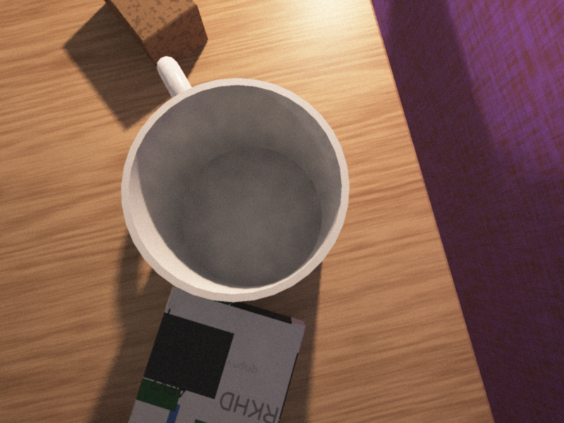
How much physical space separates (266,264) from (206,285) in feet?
0.22

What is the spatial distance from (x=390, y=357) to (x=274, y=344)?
0.07 metres

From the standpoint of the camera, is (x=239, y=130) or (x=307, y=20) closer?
(x=239, y=130)

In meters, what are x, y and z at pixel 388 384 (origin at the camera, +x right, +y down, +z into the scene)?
(0.062, 0.100, 0.238)

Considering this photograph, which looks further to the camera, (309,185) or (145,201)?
(309,185)

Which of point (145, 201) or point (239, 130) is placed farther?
point (239, 130)

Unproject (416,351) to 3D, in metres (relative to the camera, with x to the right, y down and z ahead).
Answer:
(0.078, 0.082, 0.241)

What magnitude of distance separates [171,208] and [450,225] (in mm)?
270

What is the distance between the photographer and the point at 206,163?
0.25 meters

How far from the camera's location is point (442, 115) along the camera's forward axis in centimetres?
35.1

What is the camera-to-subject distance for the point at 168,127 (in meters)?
0.18

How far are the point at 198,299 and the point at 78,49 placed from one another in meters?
0.18

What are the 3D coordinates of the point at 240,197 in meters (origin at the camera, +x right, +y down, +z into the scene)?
(-0.025, -0.008, 0.251)

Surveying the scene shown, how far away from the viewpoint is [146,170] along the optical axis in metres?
0.18

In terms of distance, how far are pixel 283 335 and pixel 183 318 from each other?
0.05 meters

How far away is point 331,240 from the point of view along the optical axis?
0.529ft

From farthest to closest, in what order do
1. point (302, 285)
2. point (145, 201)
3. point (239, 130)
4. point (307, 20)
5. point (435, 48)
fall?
point (435, 48) > point (307, 20) > point (302, 285) > point (239, 130) > point (145, 201)

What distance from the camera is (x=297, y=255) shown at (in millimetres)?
245

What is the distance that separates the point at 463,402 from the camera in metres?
0.24

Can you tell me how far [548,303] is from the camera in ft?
0.88

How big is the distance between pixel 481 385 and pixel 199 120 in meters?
0.22

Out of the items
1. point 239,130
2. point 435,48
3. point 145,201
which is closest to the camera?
point 145,201

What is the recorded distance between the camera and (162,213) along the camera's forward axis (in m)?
0.21
